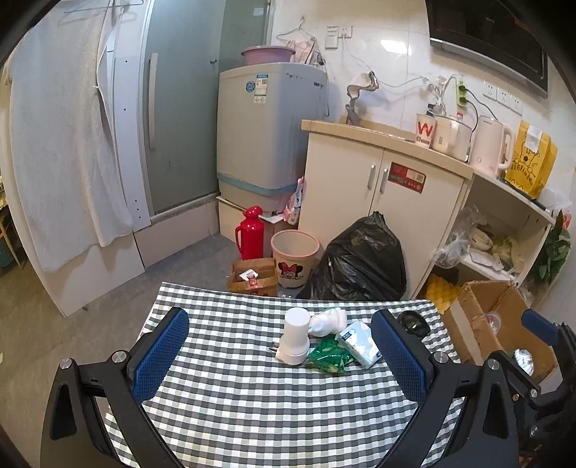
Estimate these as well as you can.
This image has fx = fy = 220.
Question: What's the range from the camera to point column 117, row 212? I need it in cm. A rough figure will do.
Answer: 84

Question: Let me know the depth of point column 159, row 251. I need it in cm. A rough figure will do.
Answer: 120

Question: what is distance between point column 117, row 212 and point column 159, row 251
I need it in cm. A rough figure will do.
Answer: 41

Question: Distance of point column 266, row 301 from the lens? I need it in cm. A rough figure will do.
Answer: 40

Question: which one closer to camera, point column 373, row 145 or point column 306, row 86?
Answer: point column 373, row 145

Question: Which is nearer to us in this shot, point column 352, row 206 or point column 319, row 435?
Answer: point column 319, row 435

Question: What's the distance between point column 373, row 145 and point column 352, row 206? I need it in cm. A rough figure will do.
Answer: 28

